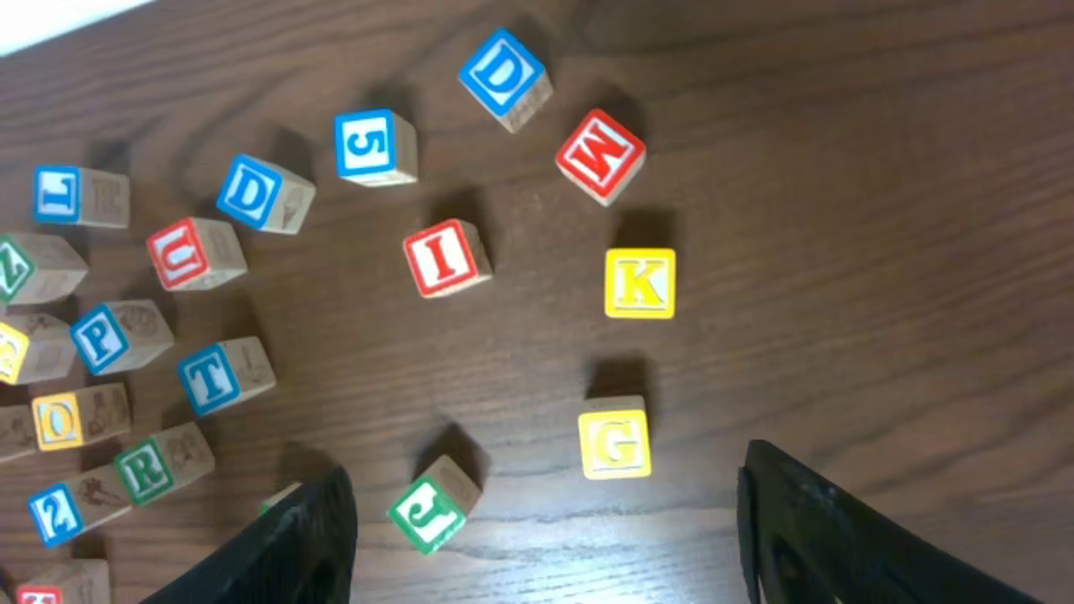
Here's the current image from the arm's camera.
Is the width of the yellow block near (x=640, y=269) above 10 mm? Answer in JSON.
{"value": true}
